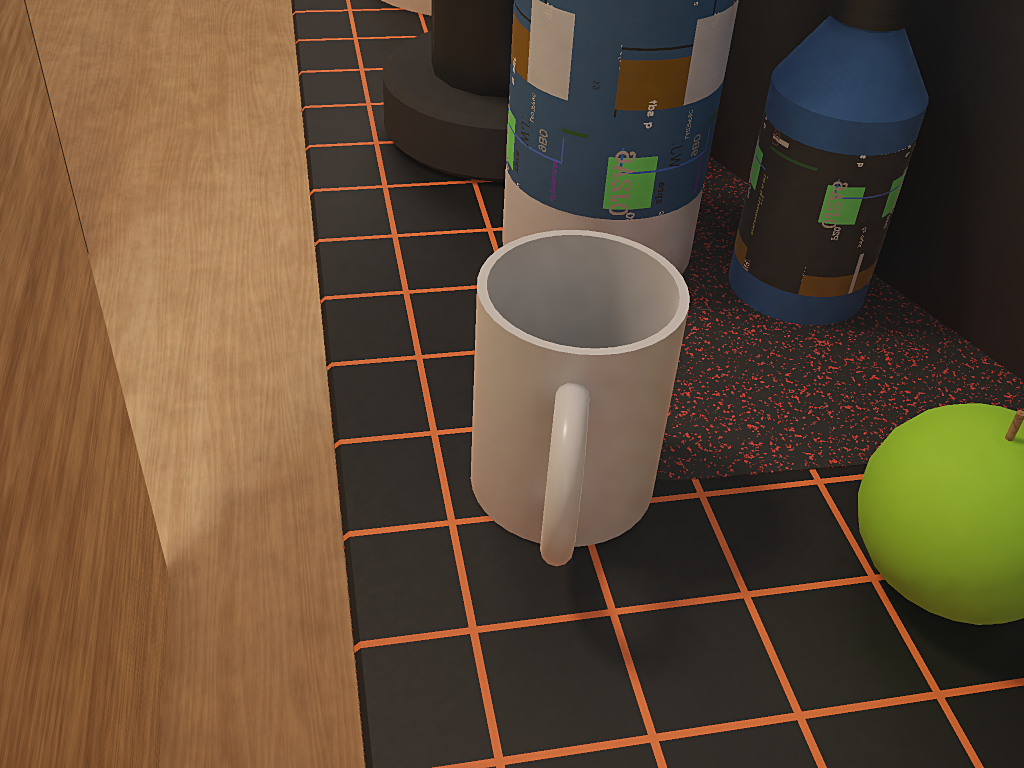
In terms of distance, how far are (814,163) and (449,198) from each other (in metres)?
0.185

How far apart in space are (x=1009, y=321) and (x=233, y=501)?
126.1 centimetres

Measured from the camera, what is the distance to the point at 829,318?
458 mm

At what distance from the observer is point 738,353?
0.441m

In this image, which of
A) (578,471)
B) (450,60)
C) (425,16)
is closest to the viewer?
(578,471)

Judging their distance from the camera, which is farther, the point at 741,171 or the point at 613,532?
the point at 741,171

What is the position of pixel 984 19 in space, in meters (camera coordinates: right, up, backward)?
(0.178, 0.137, -0.403)

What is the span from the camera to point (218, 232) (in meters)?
2.045

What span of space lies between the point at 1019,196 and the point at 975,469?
0.155 m

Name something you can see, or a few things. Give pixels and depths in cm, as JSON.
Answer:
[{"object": "mug", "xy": [573, 383], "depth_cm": 31.1}]

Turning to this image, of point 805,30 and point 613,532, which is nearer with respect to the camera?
point 613,532

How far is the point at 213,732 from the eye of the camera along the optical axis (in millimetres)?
1250

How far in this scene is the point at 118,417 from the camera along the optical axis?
1.161m

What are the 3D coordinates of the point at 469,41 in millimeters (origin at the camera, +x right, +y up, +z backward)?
(-21, 166, -516)

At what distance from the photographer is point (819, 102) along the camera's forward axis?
40.0 centimetres

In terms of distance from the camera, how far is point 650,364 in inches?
12.37

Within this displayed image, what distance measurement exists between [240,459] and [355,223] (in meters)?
1.151

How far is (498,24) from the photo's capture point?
1.664ft
